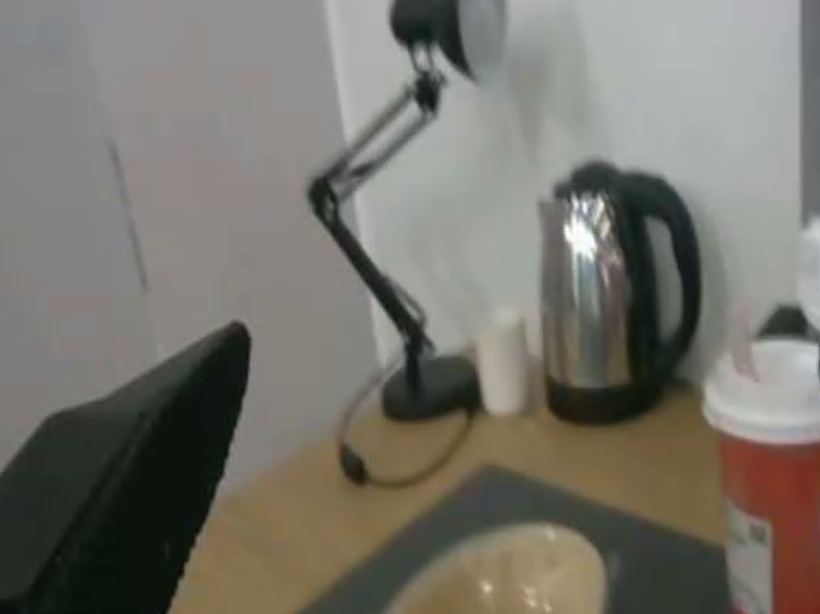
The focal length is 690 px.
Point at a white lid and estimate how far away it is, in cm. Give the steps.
Position in the image: (782, 406)
Edges: (761, 340), (774, 443)
Span in pixels = √((774 - 761)² + (443 - 340)²) = 104 px
Actual span ≈ 6.2 cm
Distance from the camera = focal length × actual span / span in pixels = 690 × 6.2 / 104 = 41.1 cm
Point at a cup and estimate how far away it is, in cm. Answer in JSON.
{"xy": [782, 448], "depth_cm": 39.2}
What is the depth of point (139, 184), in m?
1.122
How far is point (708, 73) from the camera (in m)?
0.803
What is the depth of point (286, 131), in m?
1.246
